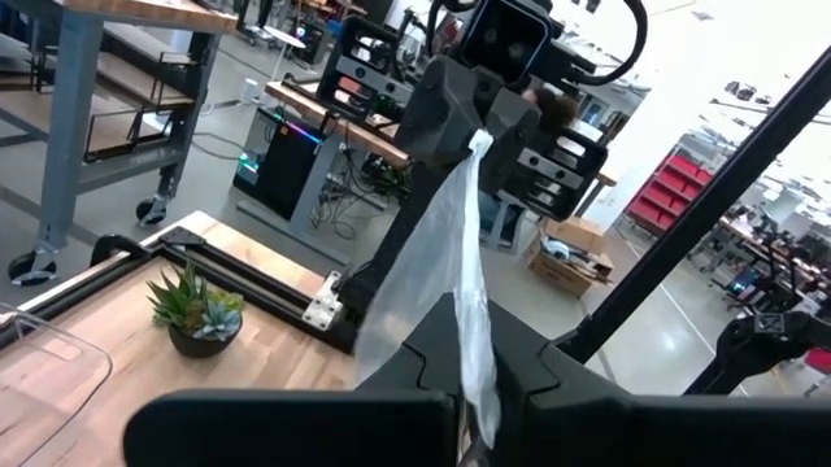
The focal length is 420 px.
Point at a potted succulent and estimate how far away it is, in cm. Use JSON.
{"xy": [198, 310], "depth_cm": 56.7}
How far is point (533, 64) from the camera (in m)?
0.269
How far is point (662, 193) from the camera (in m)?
4.870
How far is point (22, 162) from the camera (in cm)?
184.5
